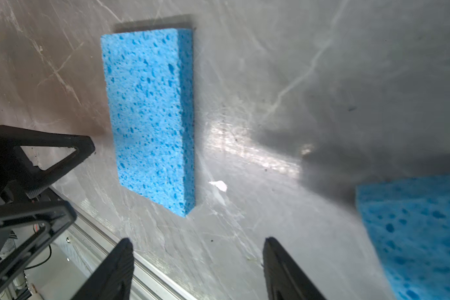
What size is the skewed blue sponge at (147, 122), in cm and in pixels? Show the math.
Actual size ≈ 12.1 cm
Edge pixels: (146, 31), (149, 199)
Size in the image = √((149 - 146)² + (199 - 31)²) = 168 px
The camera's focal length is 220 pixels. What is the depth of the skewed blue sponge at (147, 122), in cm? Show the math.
Depth = focal length · actual size / size in the image = 220 · 12.1 / 168 = 15.8 cm
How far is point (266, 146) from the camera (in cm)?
12.6
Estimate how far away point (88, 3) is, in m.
0.18
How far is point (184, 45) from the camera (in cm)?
13.0
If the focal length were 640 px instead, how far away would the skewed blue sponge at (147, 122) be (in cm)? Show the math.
Depth = focal length · actual size / size in the image = 640 · 12.1 / 168 = 46.1 cm
